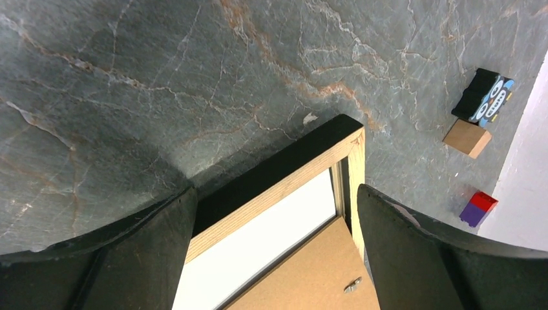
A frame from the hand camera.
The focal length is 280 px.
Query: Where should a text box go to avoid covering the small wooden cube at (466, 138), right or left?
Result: left
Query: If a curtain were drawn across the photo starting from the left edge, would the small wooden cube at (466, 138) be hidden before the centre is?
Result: no
